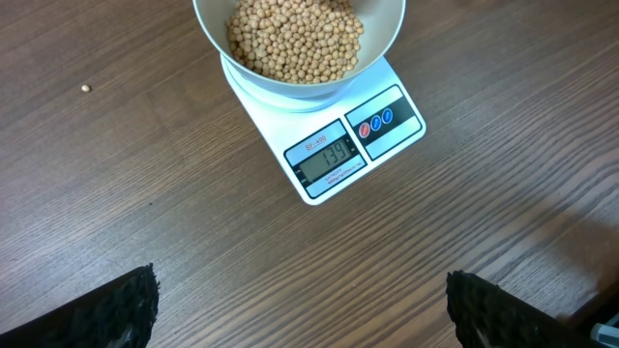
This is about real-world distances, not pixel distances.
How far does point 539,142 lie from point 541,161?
0.023m

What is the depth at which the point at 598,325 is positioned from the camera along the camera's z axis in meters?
0.328

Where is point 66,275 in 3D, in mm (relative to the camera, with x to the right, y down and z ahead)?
(-231, 95, 293)

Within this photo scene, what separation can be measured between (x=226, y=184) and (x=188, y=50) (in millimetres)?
150

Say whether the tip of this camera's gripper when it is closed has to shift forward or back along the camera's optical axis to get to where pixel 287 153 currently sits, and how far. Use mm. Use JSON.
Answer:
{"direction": "forward", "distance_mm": 211}

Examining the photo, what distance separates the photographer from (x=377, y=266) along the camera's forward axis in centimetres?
32.3

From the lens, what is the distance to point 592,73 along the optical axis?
0.379 meters

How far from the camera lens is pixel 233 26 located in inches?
11.44

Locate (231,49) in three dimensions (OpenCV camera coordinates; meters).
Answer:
(-0.072, -0.114, 0.285)

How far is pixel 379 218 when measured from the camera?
12.99 inches

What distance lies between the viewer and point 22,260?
0.956 ft

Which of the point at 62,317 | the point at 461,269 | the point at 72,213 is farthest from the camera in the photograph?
the point at 461,269

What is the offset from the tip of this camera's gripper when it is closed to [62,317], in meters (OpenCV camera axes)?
(-0.049, -0.005, -0.033)

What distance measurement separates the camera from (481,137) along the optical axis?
1.160ft

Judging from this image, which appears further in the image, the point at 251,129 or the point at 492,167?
the point at 492,167

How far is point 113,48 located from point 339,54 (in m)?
0.237

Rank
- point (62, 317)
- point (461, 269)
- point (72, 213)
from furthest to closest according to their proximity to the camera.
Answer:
point (461, 269) > point (72, 213) > point (62, 317)

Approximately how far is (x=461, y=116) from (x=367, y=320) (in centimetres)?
24.5

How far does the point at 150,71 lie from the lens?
32.7 cm

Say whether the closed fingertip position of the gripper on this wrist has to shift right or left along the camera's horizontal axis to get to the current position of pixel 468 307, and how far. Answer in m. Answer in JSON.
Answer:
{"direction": "right", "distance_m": 0.046}

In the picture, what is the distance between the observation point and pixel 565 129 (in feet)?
1.199

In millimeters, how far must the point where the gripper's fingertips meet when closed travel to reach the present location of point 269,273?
230

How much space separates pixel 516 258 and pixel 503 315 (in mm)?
326

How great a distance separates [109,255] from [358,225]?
9.67 inches

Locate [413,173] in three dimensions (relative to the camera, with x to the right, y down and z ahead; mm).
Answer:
(111, -1, 340)

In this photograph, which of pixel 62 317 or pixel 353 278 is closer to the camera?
pixel 62 317

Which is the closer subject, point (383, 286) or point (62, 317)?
point (62, 317)
